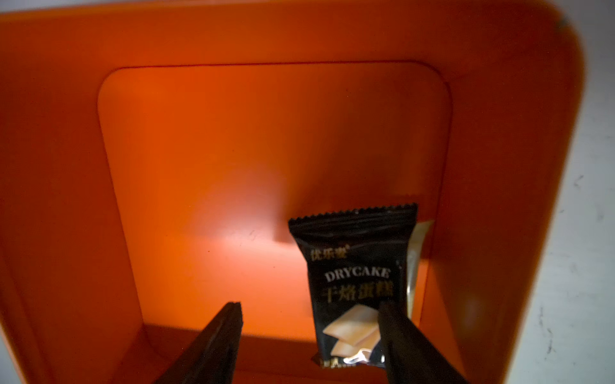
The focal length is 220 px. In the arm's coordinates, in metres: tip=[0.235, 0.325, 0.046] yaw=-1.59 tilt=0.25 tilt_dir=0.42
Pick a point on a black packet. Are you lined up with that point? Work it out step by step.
Black packet: at (353, 244)
Where the gripper would land: (314, 275)
Error right in the picture ≈ 0.021 m
Error up in the picture ≈ 0.018 m
Picture right, in the arm's axes = (cos(yaw), sin(yaw)) = (cos(-1.59), sin(-1.59)) = (-0.019, -1.000)
Picture up, in the arm's axes = (-sin(yaw), cos(yaw)) = (1.000, -0.019)
Move = error right * picture right + error up * picture up = 0.021 * (-0.019, -1.000) + 0.018 * (1.000, -0.019) = (0.018, -0.021) m
Target = tip + move = (0.235, 0.325) + (0.018, -0.021) = (0.253, 0.304) m
Distance to move = sqrt(0.018^2 + (-0.021)^2) = 0.028 m
Lined up (within 0.02 m)? 0.028 >= 0.02, so no
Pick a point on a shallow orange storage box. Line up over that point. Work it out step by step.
Shallow orange storage box: at (195, 122)
Where the gripper would land: (314, 275)
Error right in the picture ≈ -0.065 m
Error up in the picture ≈ 0.078 m
Picture right, in the arm's axes = (cos(yaw), sin(yaw)) = (cos(-1.59), sin(-1.59)) = (-0.019, -1.000)
Picture up, in the arm's axes = (-sin(yaw), cos(yaw)) = (1.000, -0.019)
Move = error right * picture right + error up * picture up = -0.065 * (-0.019, -1.000) + 0.078 * (1.000, -0.019) = (0.079, 0.064) m
Target = tip + move = (0.235, 0.325) + (0.079, 0.064) = (0.314, 0.389) m
Distance to move = sqrt(0.079^2 + 0.064^2) = 0.102 m
Lined up to begin with (within 0.02 m)? 0.102 >= 0.02, so no
